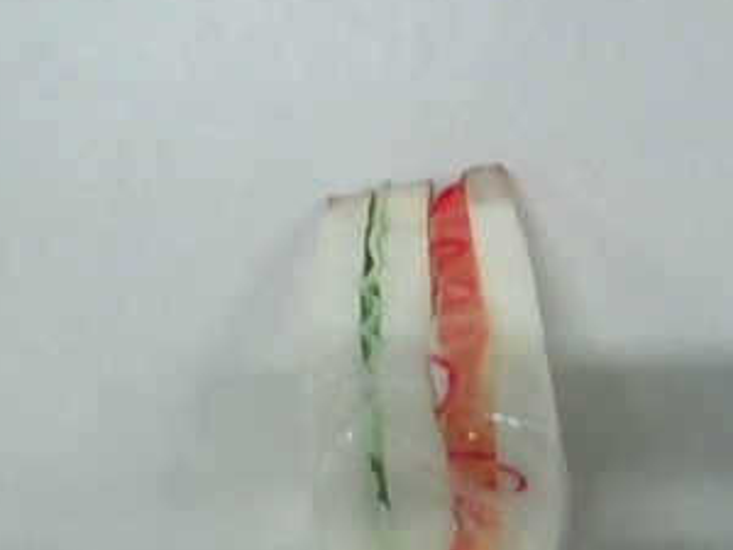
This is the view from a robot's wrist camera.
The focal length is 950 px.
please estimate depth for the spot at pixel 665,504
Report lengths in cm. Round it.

I'd say 24 cm.

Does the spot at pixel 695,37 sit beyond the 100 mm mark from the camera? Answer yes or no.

Yes.

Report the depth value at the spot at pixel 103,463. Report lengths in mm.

254 mm or so.

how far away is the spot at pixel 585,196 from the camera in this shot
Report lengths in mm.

Somewhere near 237 mm.

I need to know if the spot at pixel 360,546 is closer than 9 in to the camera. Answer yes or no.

Yes.

